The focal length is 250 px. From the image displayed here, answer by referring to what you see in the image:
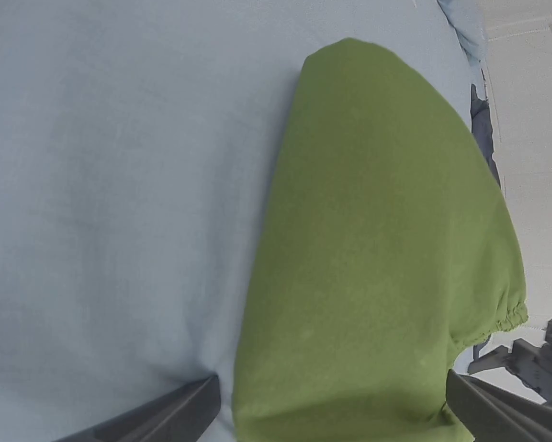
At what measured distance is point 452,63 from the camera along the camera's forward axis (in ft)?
1.164

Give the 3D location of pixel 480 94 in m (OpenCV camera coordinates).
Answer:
(0.639, -0.453, 0.605)

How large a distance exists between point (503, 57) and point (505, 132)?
0.386 m

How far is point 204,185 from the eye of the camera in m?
0.079

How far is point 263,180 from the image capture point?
0.093 metres

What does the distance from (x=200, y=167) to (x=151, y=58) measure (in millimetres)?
38

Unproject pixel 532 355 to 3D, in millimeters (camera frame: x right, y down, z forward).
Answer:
(295, 152, 163)

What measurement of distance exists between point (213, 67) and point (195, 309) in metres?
0.080

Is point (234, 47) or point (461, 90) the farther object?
point (461, 90)

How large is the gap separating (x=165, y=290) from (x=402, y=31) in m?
0.293

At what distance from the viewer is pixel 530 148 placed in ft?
1.916

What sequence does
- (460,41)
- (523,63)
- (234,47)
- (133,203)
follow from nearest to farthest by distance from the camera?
(133,203), (234,47), (460,41), (523,63)

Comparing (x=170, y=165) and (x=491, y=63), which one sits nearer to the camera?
(x=170, y=165)

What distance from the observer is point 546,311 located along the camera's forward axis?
0.455 m

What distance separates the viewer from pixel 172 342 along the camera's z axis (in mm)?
69

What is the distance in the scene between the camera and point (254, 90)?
0.302 ft

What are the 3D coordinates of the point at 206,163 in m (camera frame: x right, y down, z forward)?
(-0.022, -0.018, 0.080)

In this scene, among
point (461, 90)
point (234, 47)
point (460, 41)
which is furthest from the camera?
point (460, 41)

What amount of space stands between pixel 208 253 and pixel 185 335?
0.087 feet

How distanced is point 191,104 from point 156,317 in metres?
0.065

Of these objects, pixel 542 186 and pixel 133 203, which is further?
pixel 542 186

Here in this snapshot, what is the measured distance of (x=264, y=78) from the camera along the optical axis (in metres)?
0.095

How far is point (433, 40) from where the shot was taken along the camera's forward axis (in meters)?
0.282
